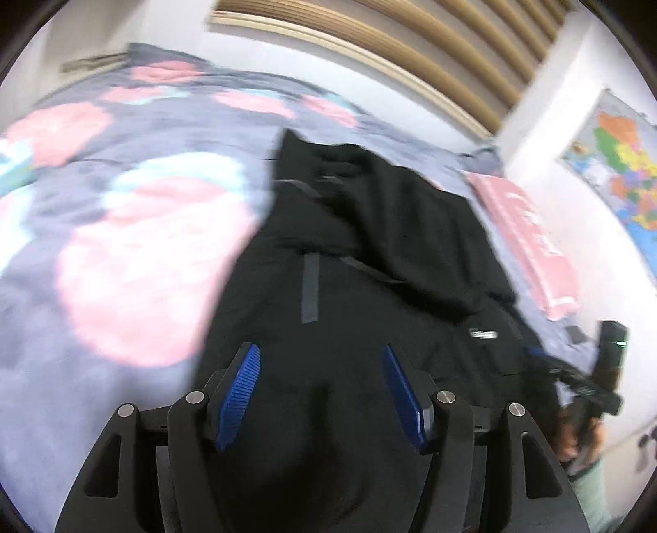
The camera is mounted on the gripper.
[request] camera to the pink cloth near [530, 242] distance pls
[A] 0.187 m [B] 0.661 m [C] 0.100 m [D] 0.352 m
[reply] B
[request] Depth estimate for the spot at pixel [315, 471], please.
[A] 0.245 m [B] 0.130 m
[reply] B
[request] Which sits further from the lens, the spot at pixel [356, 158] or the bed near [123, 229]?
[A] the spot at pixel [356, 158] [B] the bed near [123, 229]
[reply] A
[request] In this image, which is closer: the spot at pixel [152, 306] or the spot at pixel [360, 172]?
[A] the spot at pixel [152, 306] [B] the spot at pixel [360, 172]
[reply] A
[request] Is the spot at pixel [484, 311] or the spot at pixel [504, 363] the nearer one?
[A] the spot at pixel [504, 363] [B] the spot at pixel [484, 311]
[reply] A
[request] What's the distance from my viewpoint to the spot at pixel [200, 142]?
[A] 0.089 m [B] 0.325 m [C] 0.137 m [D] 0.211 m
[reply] B
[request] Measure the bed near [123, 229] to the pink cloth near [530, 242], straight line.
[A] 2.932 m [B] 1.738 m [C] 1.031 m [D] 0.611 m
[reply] C
